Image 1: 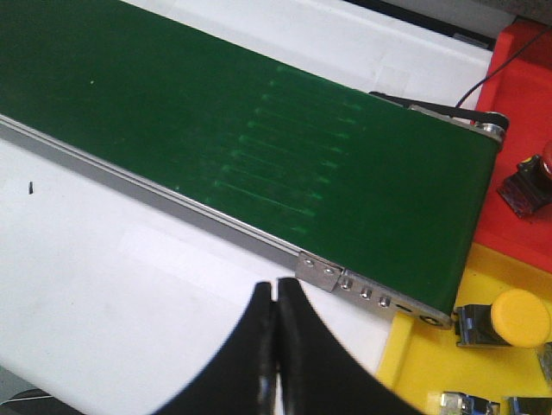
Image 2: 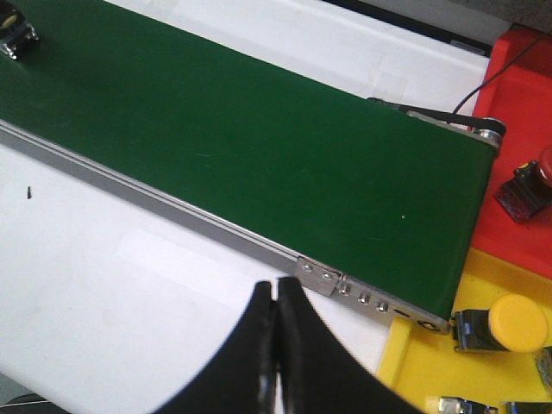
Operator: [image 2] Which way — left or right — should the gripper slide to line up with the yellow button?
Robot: right
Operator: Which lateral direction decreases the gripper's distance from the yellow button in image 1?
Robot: right
